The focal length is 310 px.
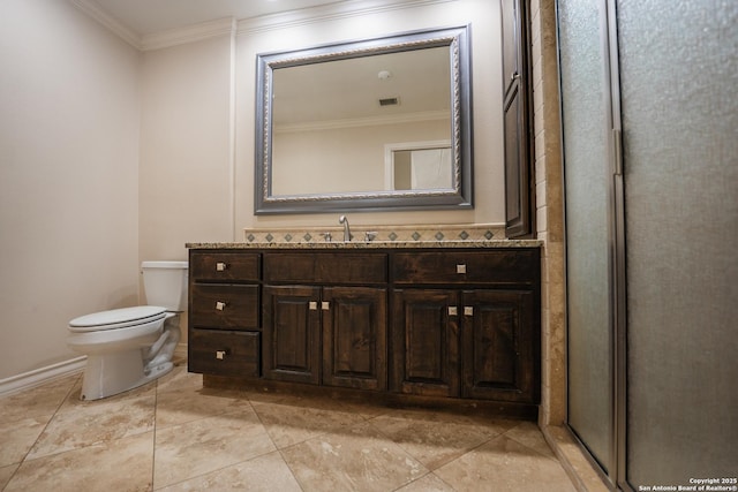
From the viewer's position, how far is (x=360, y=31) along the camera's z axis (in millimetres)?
2045

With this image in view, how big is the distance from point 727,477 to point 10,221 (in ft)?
9.43

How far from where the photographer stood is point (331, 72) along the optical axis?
2086mm

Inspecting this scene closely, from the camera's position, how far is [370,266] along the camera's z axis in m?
1.44

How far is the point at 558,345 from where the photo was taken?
3.92 ft

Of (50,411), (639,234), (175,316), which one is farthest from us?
(175,316)

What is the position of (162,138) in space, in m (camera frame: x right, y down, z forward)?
(-1.57, -0.81, 2.37)

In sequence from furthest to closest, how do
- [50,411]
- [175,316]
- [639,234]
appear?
[175,316] → [50,411] → [639,234]

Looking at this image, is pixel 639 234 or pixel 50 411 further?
pixel 50 411

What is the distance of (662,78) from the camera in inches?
27.7

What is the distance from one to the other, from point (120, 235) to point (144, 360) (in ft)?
3.13

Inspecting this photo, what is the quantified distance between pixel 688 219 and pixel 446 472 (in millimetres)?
985

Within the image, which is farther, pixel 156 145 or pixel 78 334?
pixel 156 145

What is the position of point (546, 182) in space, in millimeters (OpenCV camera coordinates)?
(690, -247, 1222)

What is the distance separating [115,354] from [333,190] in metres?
1.50

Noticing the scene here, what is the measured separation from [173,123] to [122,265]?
1.11 meters

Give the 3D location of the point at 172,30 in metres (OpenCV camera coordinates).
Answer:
(-1.46, -1.60, 2.33)

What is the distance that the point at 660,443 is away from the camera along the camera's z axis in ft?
2.36

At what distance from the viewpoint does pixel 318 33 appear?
2121 millimetres

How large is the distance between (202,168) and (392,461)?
2.19 metres

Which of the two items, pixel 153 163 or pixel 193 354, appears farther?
pixel 153 163

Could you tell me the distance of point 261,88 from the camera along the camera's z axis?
2184 millimetres

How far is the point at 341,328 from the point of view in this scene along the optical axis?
1.46 m
